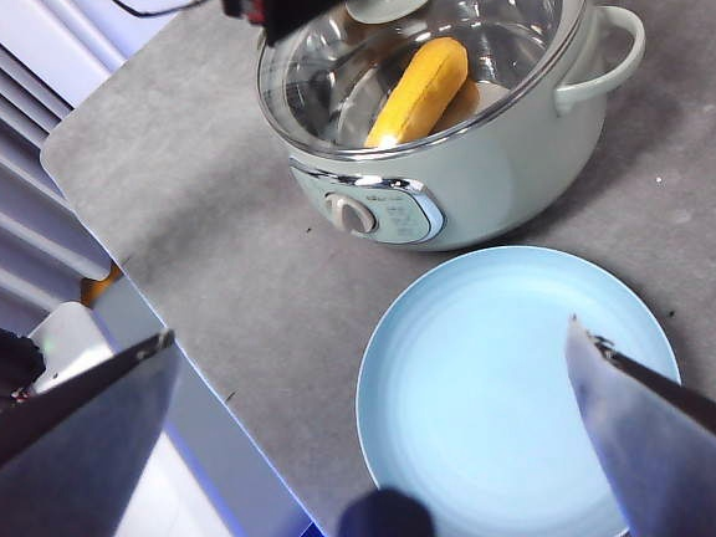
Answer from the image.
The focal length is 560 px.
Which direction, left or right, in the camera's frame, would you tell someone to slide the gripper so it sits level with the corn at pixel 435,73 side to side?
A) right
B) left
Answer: A) right
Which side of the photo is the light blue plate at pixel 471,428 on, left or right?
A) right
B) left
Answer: A) right
